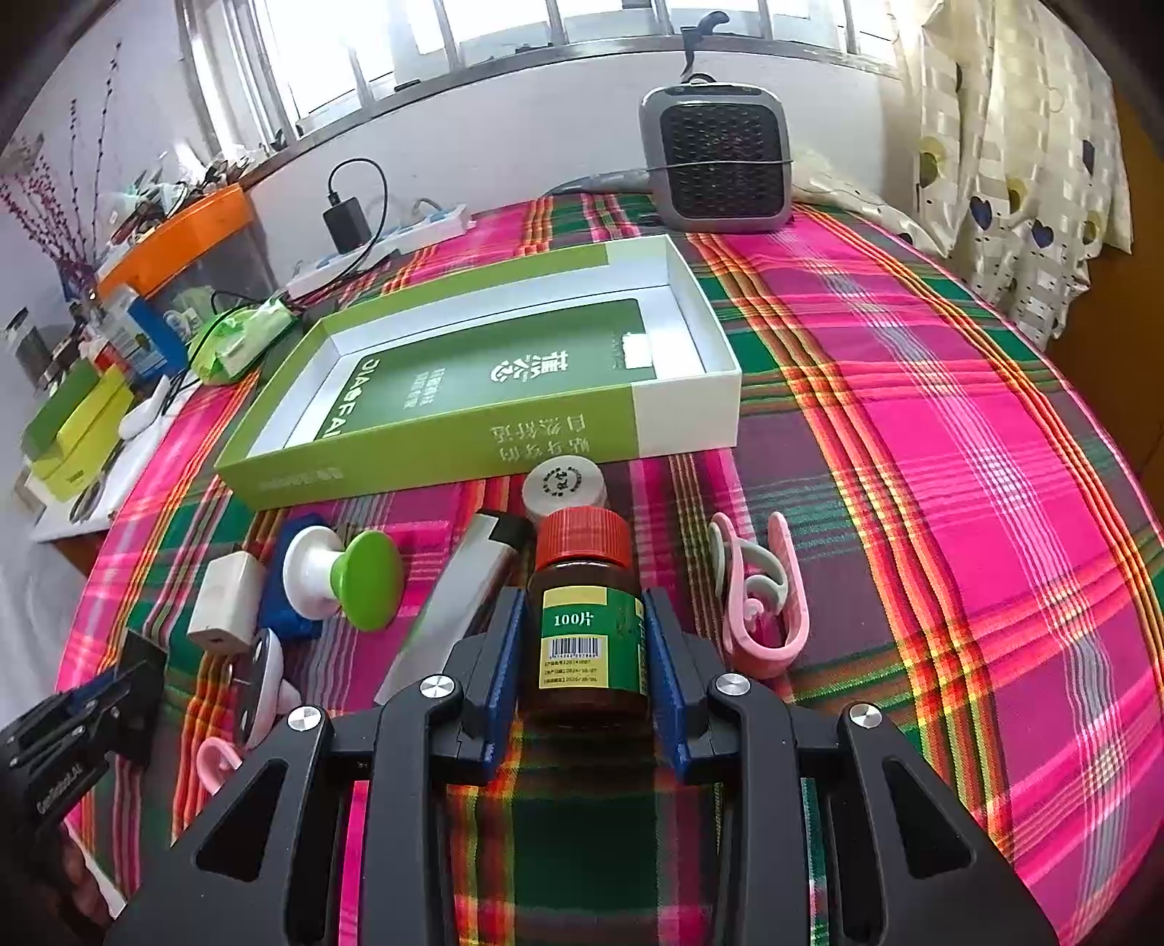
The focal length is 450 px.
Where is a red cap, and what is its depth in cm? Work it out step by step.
Location: (575, 530)
Endpoints: (537, 538), (630, 538)
Span in the image = 630 - 537 = 93 px
True span ≈ 2.4 cm
Distance from the camera = focal length · true span / span in the image = 450 · 2.4 / 93 = 11.6 cm
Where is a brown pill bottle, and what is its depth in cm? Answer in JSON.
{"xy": [583, 648], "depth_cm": 9.3}
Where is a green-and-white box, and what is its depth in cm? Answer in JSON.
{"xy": [600, 353], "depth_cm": 21.1}
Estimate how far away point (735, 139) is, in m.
0.24
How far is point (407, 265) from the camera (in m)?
0.40
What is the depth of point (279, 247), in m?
0.53
